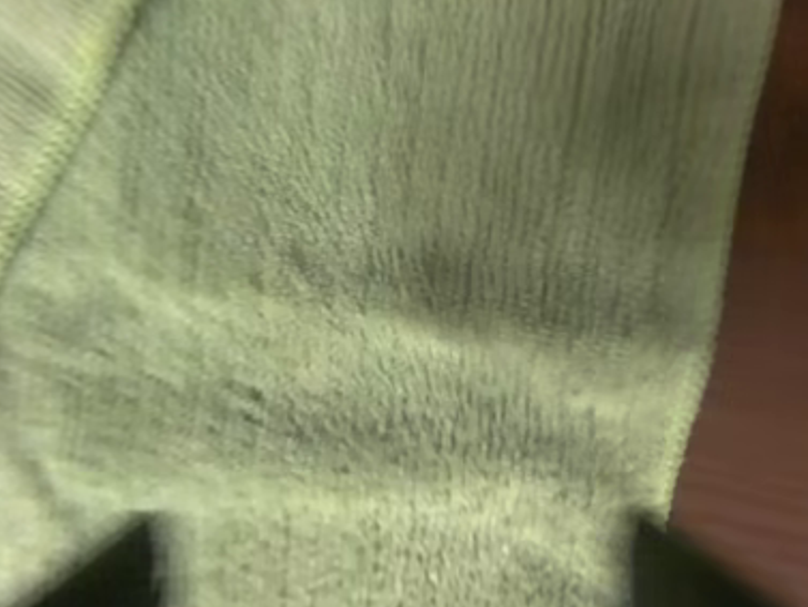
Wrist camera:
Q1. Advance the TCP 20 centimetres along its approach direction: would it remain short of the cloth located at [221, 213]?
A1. Nope

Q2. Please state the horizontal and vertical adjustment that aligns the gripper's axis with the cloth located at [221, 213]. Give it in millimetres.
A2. Left: 38 millimetres; up: 24 millimetres

